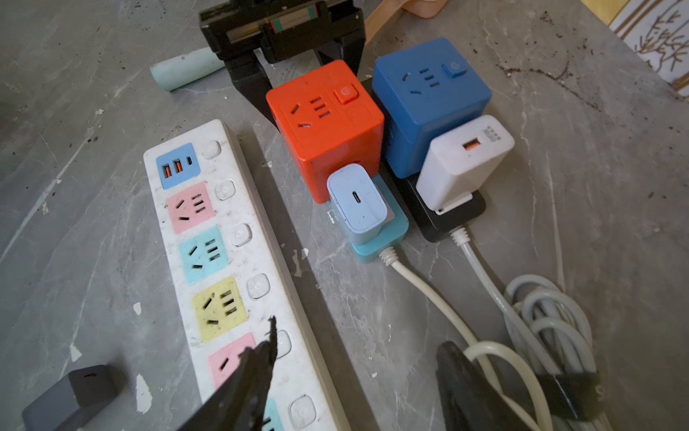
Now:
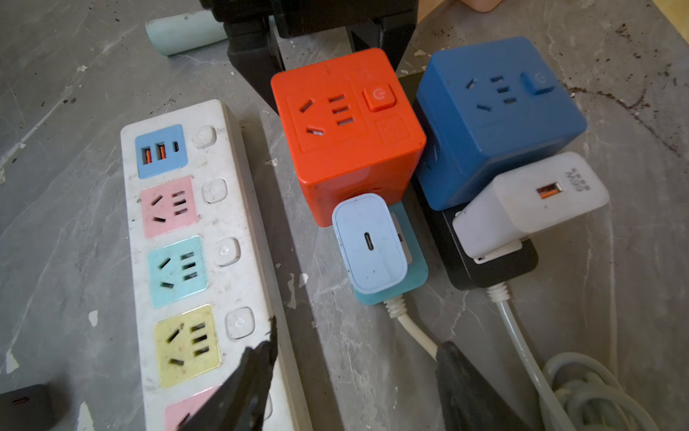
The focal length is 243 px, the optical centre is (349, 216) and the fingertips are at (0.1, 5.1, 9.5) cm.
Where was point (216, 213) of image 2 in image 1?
[228, 207]
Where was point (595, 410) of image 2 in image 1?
[540, 308]
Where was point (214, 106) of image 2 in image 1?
[216, 124]
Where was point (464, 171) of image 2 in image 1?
[410, 140]
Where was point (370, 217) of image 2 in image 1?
[355, 180]
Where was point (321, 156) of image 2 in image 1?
[311, 140]
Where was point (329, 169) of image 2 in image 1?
[319, 148]
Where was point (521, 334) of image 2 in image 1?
[482, 268]
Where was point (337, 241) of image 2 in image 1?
[333, 202]
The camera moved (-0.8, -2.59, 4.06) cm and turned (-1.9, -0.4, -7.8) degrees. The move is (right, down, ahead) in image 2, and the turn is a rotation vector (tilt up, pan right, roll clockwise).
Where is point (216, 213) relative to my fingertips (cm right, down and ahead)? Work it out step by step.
In image 1: (228, 207)
Lens distortion: small
With the camera's turn undone = (228, 207) rotated by (1.9, 0.4, 7.8) degrees = (233, 183)
Disparity in y = 183 - 213 = -30 px
Pixels from centre = 183 - 216 = -33 px
Depth = (focal length * move down - pixels from centre * move ahead) / disparity = (243 * (-2.59) - (-33) * 4.06) / (-30) = (-629.37 - (-133.98)) / (-30) = -495.39 / (-30) = 16.5 cm
Right of the camera = (x - centre x) * depth / focal length = (216 - 349) * 16.5 / 243 = -9.0 cm
Down from the camera = (y - centre y) * depth / focal length = (213 - 216) * 16.5 / 243 = -0.2 cm
From the fingertips = (right, down, depth) - fingertips = (-9.0, -0.2, 16.5) - (0.1, 5.1, 9.5) = (-9.1, -5.3, 7.0) cm
Between the fingers? no
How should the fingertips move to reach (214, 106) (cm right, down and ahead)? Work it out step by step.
In image 1: (216, 124)
Lens distortion: small, but non-square pixels can throw off triangulation
Depth by eye ~ 18.4 cm
Right of the camera ~ -10.3 cm
Down from the camera ~ -7.9 cm
From the fingertips = (right, down, depth) - fingertips = (-10.3, -7.9, 18.4) - (0.1, 5.1, 9.5) = (-10.4, -13.0, 8.9) cm
Between the fingers? no
